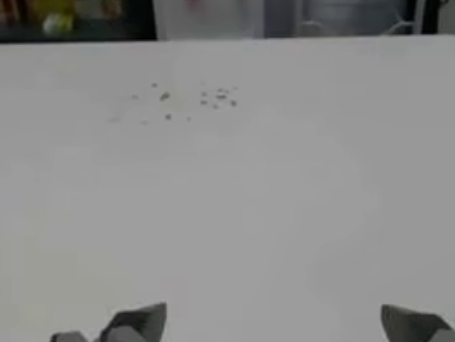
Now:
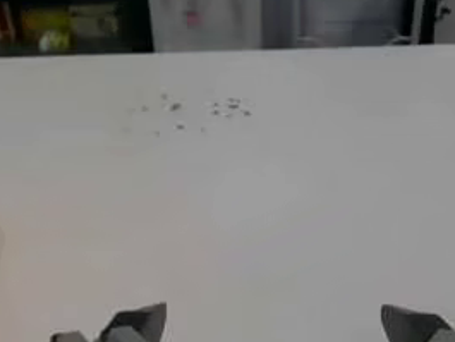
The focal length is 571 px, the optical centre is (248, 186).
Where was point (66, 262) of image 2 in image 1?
[49, 249]
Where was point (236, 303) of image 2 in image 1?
[208, 291]
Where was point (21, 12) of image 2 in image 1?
out of view
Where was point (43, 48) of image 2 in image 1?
[46, 31]
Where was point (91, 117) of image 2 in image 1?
[82, 106]
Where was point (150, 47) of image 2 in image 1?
[152, 32]
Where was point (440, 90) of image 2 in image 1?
[426, 82]
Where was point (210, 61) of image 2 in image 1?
[202, 49]
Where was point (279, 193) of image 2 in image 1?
[258, 184]
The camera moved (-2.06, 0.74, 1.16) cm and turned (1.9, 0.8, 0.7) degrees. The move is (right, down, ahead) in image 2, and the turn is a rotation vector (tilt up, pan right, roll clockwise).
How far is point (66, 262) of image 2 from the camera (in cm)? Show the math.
Same point in image 1: (49, 249)
Lens distortion: small
Corrected for the turn = (49, 249) rotated by (-1.9, -0.8, -0.7) degrees = (40, 271)
Disparity in x = 40 - 66 = -26 px
Pixels from centre = 40 - 248 = -208 px
Depth = (focal length * move right - pixels from centre * move ahead) / disparity = (571 * (-2.06) - (-208) * 1.16) / (-26) = (-1176.26 - (-241.28)) / (-26) = -934.98 / (-26) = 36.0 cm
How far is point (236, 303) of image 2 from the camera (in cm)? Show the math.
Same point in image 1: (208, 291)
Lens distortion: small
Corrected for the turn = (208, 291) rotated by (-1.9, -0.8, -0.7) degrees = (201, 311)
Disparity in x = 201 - 236 = -35 px
Pixels from centre = 201 - 248 = -47 px
Depth = (focal length * move right - pixels from centre * move ahead) / disparity = (571 * (-2.06) - (-47) * 1.16) / (-35) = (-1176.26 - (-54.52)) / (-35) = -1121.74 / (-35) = 32.0 cm
